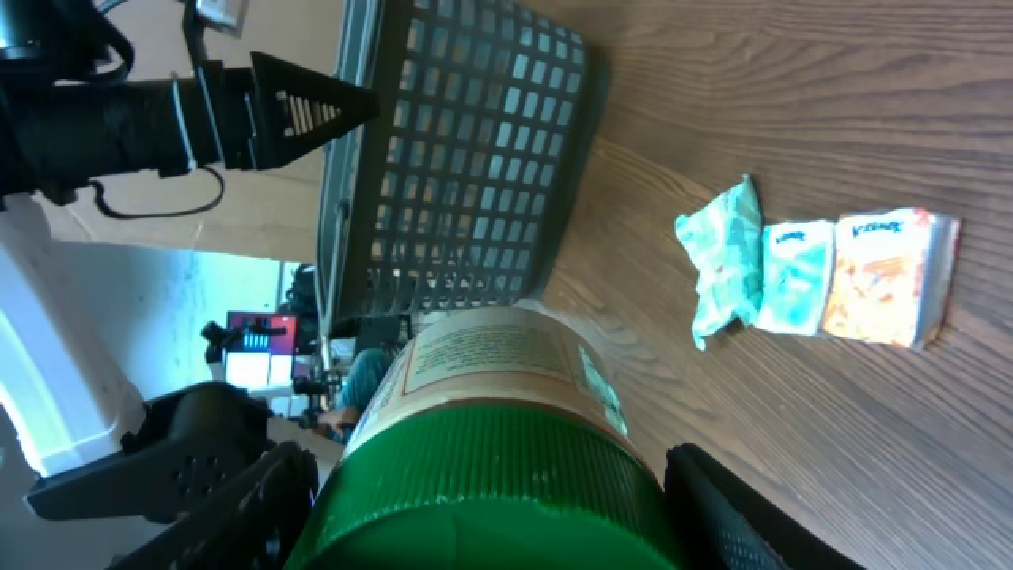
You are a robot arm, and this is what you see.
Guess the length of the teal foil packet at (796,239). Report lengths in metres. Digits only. 0.073
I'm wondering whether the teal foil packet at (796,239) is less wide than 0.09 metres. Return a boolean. True
